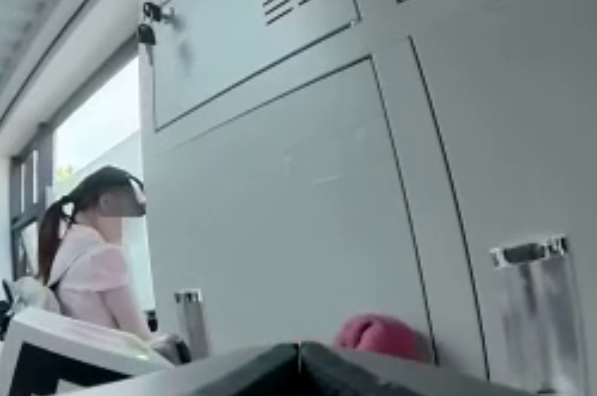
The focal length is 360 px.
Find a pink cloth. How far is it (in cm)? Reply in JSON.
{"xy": [378, 332], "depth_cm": 18.0}
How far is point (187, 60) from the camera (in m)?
0.375
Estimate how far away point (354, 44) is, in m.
0.260
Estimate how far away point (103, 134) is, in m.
2.048
